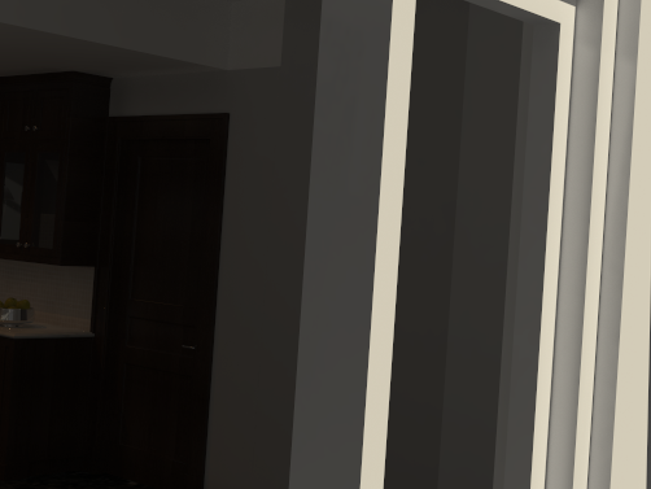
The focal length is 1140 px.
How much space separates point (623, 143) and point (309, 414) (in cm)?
98

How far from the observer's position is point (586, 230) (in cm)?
244

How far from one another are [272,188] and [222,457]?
1593 mm

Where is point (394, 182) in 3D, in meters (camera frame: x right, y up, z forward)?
(0.11, 0.10, 1.90)

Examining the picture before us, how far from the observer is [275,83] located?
21.4ft

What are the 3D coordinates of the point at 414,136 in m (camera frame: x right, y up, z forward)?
(0.45, 0.55, 5.85)

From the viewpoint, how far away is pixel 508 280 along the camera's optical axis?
2632 millimetres

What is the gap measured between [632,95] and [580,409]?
2.22 feet

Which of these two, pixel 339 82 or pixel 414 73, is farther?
pixel 414 73

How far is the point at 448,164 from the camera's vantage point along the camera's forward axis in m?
5.71

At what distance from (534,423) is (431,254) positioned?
3.33 m

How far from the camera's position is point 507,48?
429 centimetres

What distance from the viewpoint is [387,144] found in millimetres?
1881

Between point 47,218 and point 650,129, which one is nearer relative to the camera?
point 650,129

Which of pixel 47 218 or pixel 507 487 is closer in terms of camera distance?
pixel 507 487

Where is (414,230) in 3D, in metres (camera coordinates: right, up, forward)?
(0.45, 0.07, 5.83)

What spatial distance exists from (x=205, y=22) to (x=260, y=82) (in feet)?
1.57

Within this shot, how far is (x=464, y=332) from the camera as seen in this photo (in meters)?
4.37

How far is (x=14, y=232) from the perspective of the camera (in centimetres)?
763

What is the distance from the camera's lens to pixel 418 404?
5.77 meters

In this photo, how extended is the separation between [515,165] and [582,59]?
0.30 m

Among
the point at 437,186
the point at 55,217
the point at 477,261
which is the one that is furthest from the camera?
the point at 55,217

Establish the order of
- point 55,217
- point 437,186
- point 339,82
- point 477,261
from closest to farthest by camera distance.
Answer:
1. point 339,82
2. point 477,261
3. point 437,186
4. point 55,217
